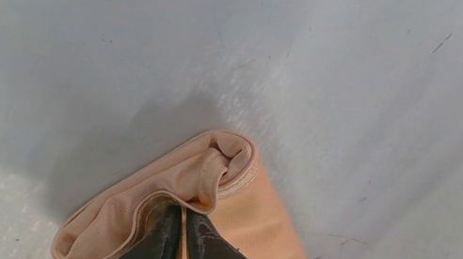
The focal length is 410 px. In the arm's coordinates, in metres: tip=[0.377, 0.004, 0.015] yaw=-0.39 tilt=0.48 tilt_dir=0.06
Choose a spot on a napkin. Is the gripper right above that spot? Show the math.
Napkin: at (153, 201)
Going straight down, the gripper lands at: (171, 199)
Error right in the image ≈ -0.011 m
Error up in the image ≈ 0.012 m
Image right, in the arm's axes = (cos(yaw), sin(yaw)) = (cos(-0.39), sin(-0.39)) = (0.925, -0.380)
Image up, in the arm's axes = (-sin(yaw), cos(yaw)) = (0.380, 0.925)
Move = error right × image right + error up × image up = -0.011 × (0.925, -0.380) + 0.012 × (0.380, 0.925) = (-0.006, 0.015) m
Goal = tip + move = (0.377, 0.004) + (-0.006, 0.015) = (0.371, 0.019) m
Distance to move = √((-0.006)² + 0.015²) = 0.016 m
Lined up (within 0.02 m)? 0.016 < 0.02, so yes
